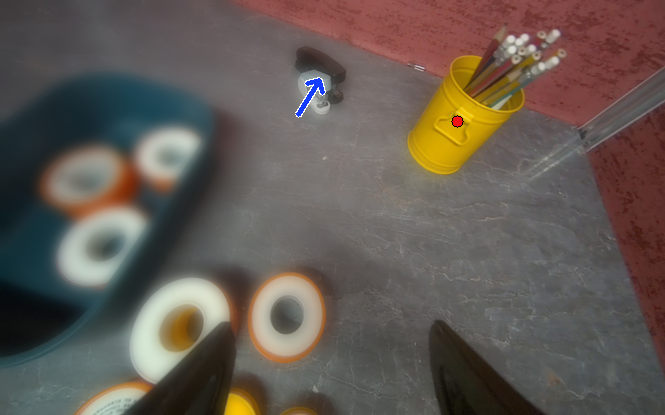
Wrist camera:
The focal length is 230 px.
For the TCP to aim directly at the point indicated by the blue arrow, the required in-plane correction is 1.6 cm to the left and 8.5 cm up.
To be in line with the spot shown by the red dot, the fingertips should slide 15.2 cm to the right.
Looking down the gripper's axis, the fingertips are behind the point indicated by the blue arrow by 30.6 cm.
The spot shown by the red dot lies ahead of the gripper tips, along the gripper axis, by 22.8 cm.
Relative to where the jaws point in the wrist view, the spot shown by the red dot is 4.4 cm up.
